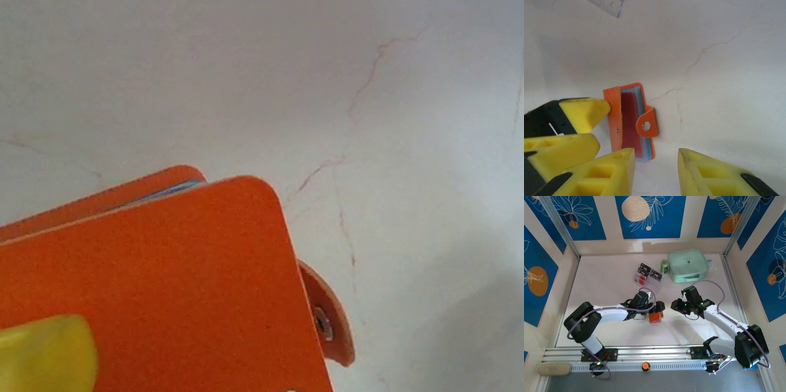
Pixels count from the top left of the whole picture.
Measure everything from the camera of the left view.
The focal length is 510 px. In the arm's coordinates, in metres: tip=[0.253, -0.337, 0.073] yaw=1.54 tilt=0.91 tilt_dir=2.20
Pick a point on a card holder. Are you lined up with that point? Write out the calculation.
Card holder: pixel (143, 319)
Where the gripper would land if lowered straight down: (282, 320)
Offset right in the picture ≈ -0.025 m
Offset up in the picture ≈ 0.003 m
Picture right, in the arm's axes = (cos(yaw), sin(yaw)) = (cos(1.54), sin(1.54)) = (0.031, 1.000)
Picture up, in the arm's axes = (-sin(yaw), cos(yaw)) = (-1.000, 0.031)
Move = offset right × picture right + offset up × picture up = -0.025 × (0.031, 1.000) + 0.003 × (-1.000, 0.031) = (-0.004, -0.025) m
New position = tip + move = (0.253, -0.337) + (-0.004, -0.025) = (0.249, -0.362) m
Distance to move = √((-0.004)² + (-0.025)²) = 0.025 m
Lined up (within 0.02 m)? 0.025 ≥ 0.02, so no
